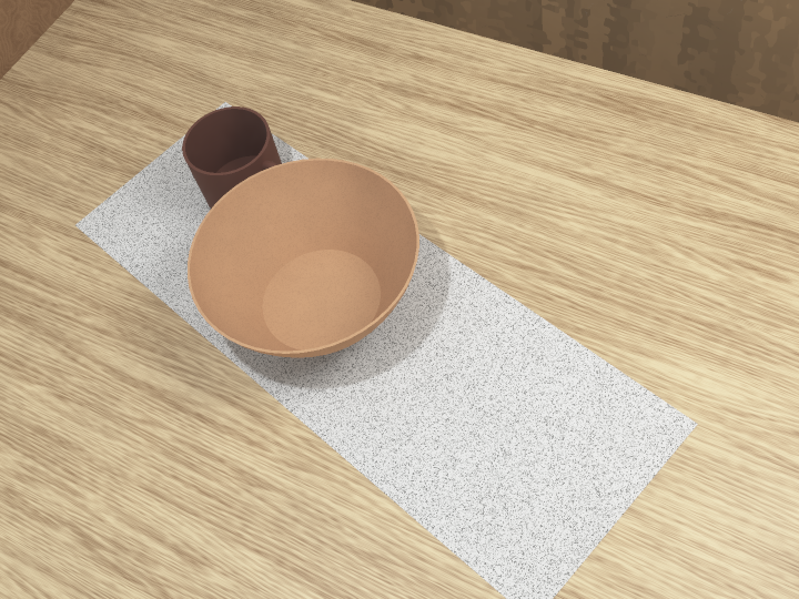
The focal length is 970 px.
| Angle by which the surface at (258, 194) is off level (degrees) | 66° |
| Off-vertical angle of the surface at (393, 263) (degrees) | 32° |
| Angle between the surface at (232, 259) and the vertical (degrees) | 30° |
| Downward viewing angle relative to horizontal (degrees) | 57° |
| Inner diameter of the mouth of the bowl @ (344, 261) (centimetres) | 22 cm |
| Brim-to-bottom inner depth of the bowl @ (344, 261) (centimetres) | 9 cm |
